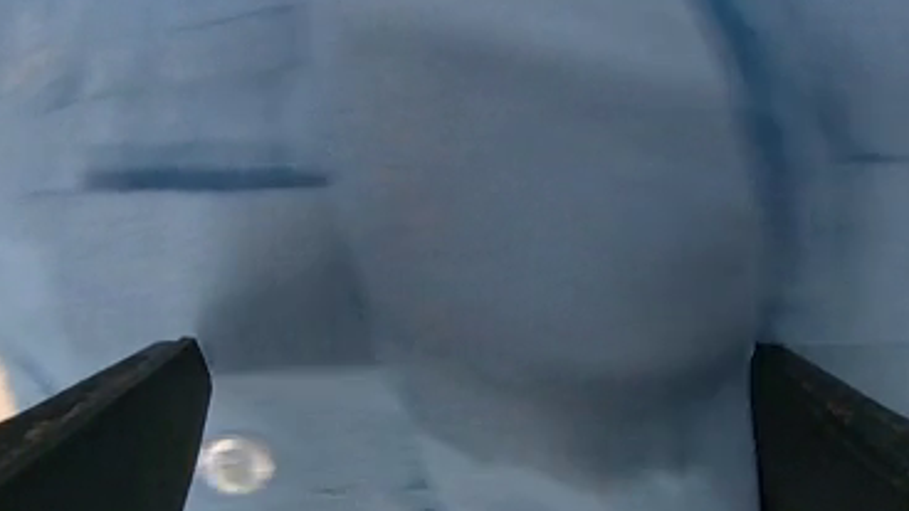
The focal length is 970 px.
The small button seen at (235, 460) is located six centimetres from the end effector's fingertips.
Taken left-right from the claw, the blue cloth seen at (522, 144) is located one centimetre right.
